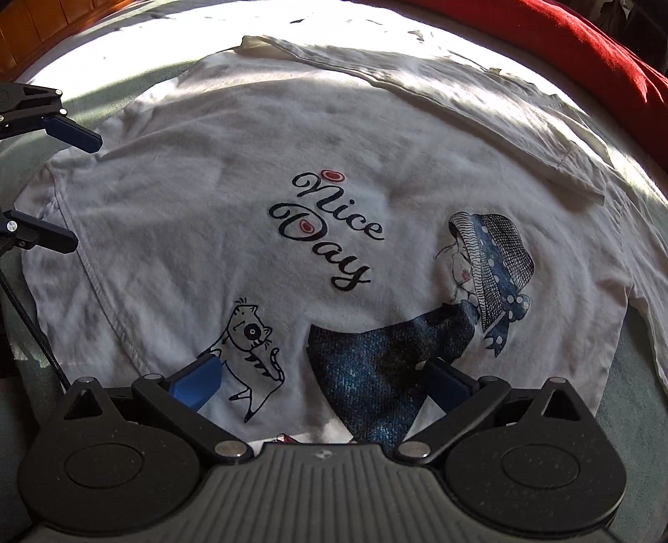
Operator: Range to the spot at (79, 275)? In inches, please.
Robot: roughly 6.2 inches
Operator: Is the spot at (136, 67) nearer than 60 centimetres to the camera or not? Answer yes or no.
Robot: yes
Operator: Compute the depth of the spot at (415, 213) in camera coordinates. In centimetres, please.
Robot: roughly 17.1 centimetres
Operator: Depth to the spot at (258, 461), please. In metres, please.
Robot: roughly 0.054 metres
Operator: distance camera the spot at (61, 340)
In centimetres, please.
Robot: roughly 14.2 centimetres
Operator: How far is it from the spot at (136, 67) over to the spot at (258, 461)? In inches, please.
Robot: roughly 18.6 inches
